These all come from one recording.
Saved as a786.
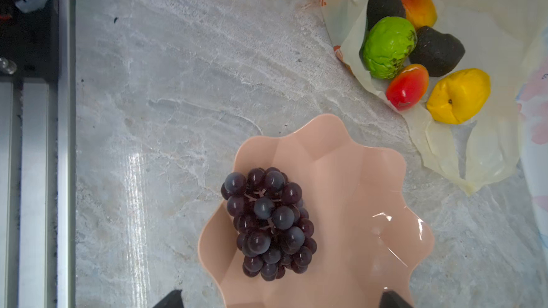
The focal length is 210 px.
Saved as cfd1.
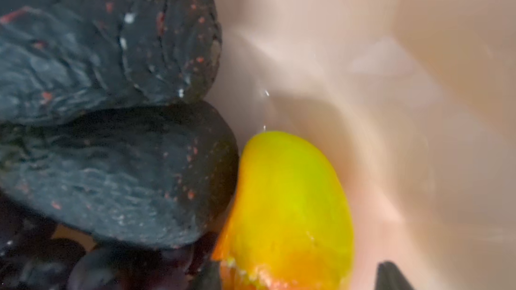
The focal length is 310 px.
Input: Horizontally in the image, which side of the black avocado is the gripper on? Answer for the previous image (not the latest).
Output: Left
